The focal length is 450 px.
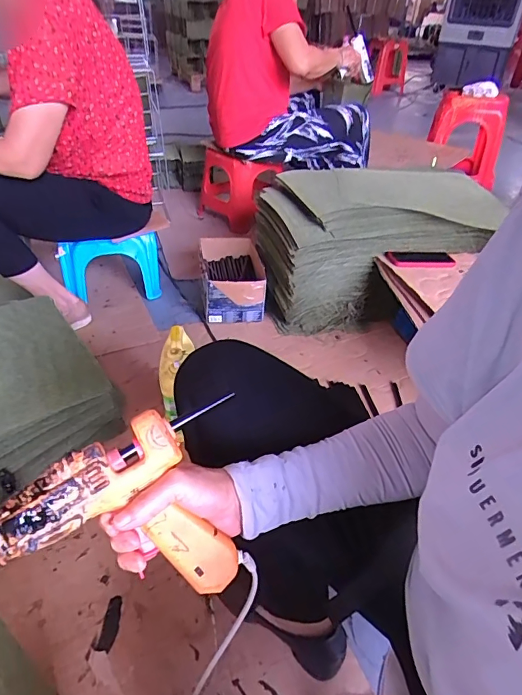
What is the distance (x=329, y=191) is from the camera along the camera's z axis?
1.191 metres

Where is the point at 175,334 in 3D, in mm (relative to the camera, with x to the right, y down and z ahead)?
(-171, -25, 894)

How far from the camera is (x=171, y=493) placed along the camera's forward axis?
36.1 centimetres

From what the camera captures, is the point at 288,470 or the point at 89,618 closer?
the point at 288,470

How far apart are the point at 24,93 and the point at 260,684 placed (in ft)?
3.639

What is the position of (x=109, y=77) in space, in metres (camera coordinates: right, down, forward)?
(-0.340, -0.607, 1.008)

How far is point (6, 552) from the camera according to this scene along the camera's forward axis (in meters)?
0.335

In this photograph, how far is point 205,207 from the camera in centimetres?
182.7

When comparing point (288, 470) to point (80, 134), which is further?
point (80, 134)

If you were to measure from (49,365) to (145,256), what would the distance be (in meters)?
0.606

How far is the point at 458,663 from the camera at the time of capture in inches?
10.86

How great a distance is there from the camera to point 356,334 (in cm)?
130.4

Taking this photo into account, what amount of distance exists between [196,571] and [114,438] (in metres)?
0.630

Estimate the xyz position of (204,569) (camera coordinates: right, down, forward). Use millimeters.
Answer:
(-47, 186, 375)

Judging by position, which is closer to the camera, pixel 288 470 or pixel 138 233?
pixel 288 470

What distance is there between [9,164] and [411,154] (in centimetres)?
159.6

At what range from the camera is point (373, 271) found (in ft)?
3.990

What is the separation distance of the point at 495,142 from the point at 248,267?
1.367 meters

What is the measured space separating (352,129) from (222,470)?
4.772 ft

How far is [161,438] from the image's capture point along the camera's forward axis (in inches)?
14.73

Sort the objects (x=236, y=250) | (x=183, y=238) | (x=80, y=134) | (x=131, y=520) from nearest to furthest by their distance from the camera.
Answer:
1. (x=131, y=520)
2. (x=80, y=134)
3. (x=236, y=250)
4. (x=183, y=238)

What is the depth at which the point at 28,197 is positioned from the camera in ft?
3.348

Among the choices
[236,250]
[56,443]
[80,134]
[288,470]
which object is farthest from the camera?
[236,250]
